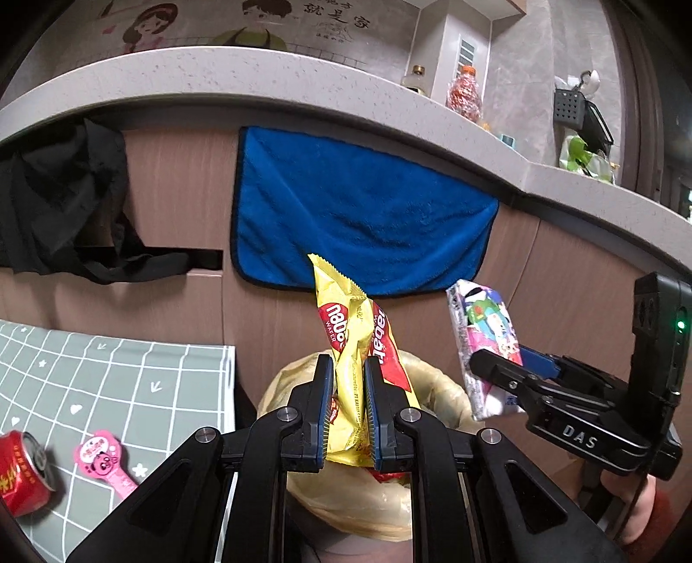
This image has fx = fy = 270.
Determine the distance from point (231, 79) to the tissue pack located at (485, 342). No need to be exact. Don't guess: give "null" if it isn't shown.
about 298 millimetres

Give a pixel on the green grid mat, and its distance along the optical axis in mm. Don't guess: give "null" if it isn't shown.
(130, 390), 192 millimetres

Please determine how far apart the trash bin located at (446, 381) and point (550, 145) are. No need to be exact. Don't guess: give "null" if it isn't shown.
about 650 millimetres

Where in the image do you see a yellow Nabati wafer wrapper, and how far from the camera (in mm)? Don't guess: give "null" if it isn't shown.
(346, 347), 115 millimetres

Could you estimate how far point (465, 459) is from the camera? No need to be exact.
about 63 millimetres

